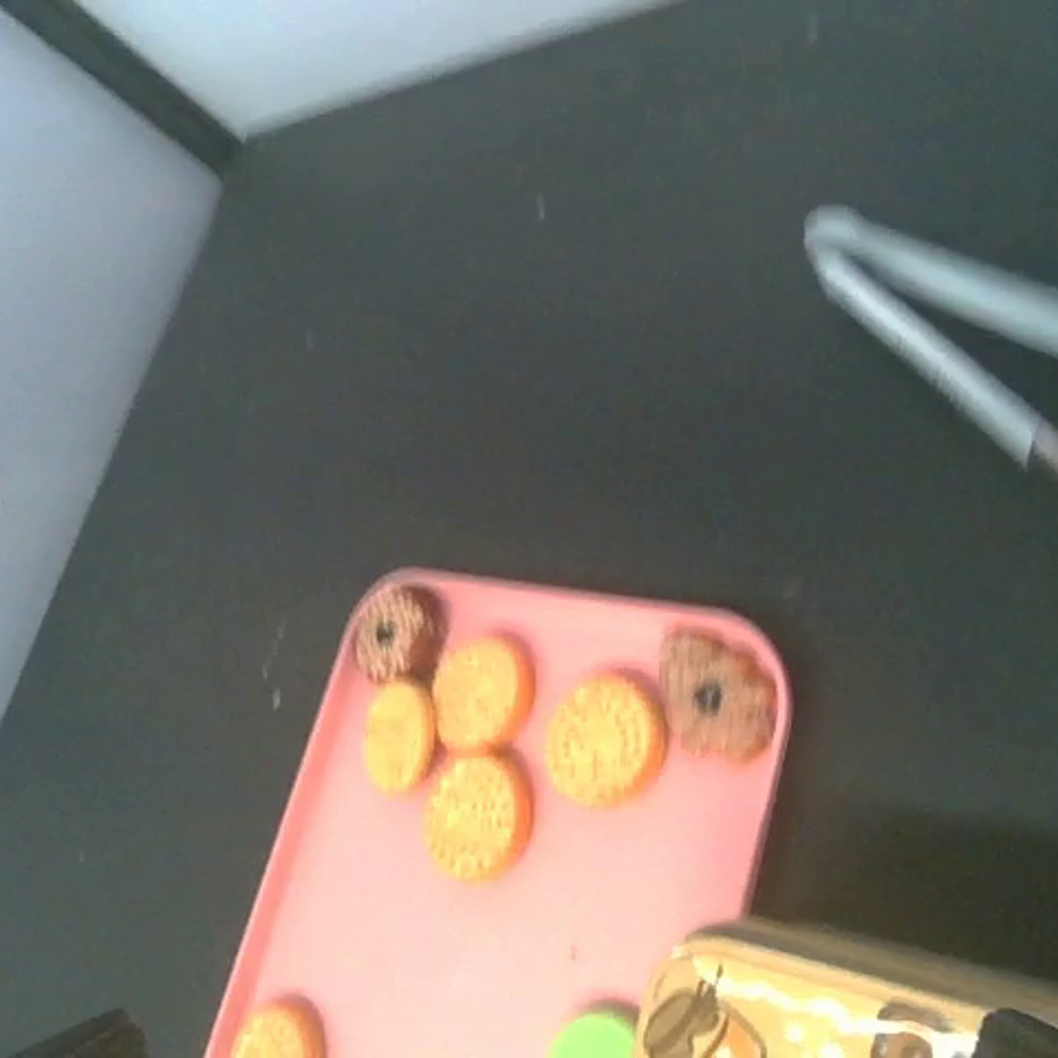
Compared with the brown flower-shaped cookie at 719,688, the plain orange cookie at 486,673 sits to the left in the photo.
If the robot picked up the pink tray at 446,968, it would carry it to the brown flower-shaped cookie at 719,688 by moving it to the right in the frame.
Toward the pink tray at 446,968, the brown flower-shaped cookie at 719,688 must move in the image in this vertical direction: down.
